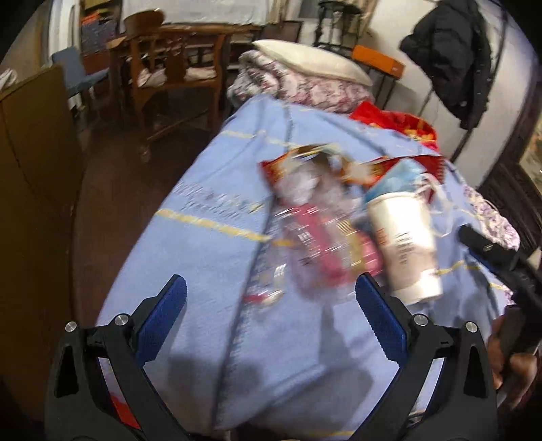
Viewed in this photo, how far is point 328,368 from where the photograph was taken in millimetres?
106

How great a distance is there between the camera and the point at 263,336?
0.385 feet

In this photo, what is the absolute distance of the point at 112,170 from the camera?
2.905 feet

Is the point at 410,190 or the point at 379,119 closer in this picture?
the point at 410,190

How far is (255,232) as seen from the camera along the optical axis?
0.559ft

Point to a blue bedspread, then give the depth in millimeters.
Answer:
[210,244], 156 millimeters

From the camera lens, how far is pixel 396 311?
0.070 metres

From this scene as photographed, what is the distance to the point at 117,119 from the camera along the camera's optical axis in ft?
4.244

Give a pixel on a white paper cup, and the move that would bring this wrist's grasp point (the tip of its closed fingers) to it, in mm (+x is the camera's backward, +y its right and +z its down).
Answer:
(403, 244), offset (4, 93, -15)

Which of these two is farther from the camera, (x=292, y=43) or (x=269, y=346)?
(x=292, y=43)

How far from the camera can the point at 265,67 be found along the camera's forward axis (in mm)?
806

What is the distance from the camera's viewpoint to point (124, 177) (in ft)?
2.836

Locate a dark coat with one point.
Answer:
(451, 58)

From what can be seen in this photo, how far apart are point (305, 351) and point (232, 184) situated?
0.532 ft

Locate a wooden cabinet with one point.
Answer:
[30, 190]

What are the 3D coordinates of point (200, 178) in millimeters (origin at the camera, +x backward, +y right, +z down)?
(-203, -73, -39)

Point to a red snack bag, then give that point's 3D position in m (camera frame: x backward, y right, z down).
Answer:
(272, 170), at (-0.198, 0.000, -0.045)

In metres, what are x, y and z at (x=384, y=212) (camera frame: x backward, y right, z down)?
(-0.141, 0.084, -0.003)

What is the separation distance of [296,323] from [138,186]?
0.997 m

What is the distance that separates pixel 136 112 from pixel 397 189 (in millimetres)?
1061

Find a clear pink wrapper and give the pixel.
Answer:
[322,248]

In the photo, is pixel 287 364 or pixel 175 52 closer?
pixel 287 364

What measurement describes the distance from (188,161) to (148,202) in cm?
32.9
